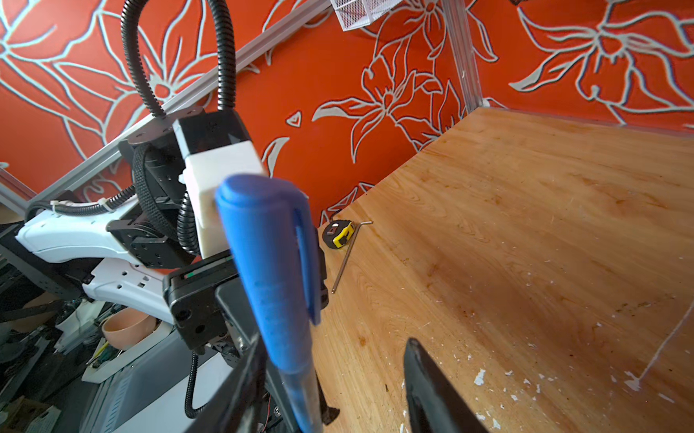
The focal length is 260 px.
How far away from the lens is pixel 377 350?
0.43 meters

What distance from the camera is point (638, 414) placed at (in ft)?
0.90

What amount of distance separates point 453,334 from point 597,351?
0.496 ft

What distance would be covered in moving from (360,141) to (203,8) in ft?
1.46

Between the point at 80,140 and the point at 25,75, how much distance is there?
123 millimetres

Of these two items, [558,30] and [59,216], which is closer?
[59,216]

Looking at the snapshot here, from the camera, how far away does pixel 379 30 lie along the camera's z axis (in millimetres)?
629

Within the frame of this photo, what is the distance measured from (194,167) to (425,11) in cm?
76.7

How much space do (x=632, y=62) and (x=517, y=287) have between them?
42.1 cm

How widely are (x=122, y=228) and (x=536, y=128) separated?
0.76 meters

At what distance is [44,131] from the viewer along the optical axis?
18.73 inches

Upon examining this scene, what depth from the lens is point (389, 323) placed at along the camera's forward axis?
451 mm

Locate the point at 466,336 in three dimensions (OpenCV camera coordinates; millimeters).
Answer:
(166, 155, 386)

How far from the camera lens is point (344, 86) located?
2.142ft

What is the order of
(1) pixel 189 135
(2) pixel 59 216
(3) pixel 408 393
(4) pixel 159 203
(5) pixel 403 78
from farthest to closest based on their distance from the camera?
(5) pixel 403 78 → (2) pixel 59 216 → (4) pixel 159 203 → (1) pixel 189 135 → (3) pixel 408 393

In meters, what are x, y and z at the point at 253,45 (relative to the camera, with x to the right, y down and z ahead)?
(-0.195, -0.335, 0.524)

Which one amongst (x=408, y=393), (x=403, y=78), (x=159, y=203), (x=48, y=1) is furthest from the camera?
(x=403, y=78)

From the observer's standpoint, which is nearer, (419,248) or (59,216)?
(59,216)

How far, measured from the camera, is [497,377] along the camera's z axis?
34.1 cm

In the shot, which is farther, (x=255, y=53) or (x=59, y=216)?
(x=255, y=53)

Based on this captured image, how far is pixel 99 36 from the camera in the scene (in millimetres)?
450

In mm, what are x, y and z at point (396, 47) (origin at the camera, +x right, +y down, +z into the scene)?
(126, -408, 663)

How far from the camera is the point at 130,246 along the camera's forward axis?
0.25m
